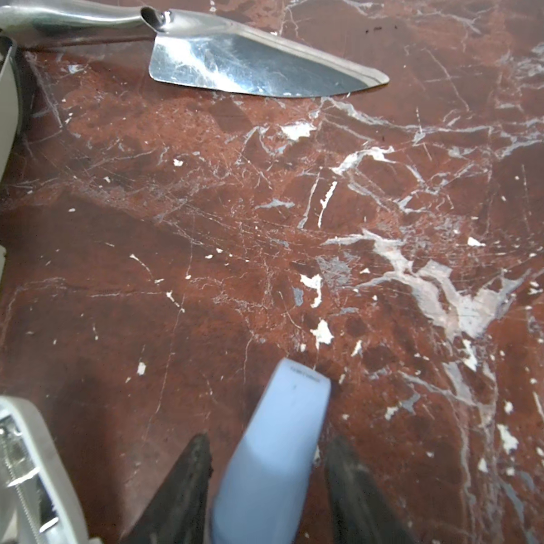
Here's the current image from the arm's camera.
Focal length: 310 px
Query: From the wrist cam's point of view, where is the metal trowel relative to the gripper's aim, horizontally and vertically? No need to be exact.
Result: Move the gripper 3 cm to the left and 12 cm up.
Query: In this picture, how far from the camera is the metal trowel? No need to be exact.
Result: 20 cm from the camera.
